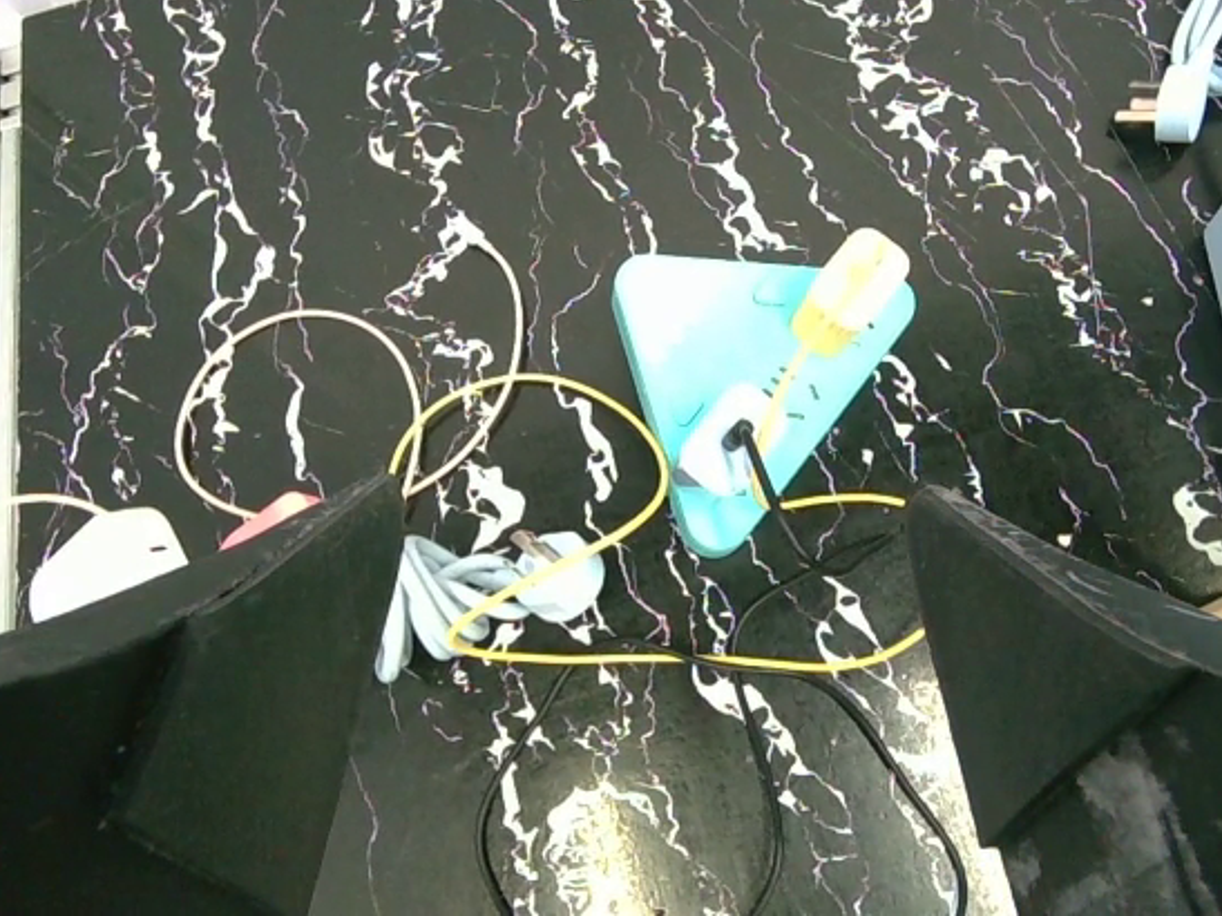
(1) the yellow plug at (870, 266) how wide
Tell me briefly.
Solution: Somewhere near 27 millimeters.
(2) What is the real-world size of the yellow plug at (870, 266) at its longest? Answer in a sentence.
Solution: That's around 59 millimeters.
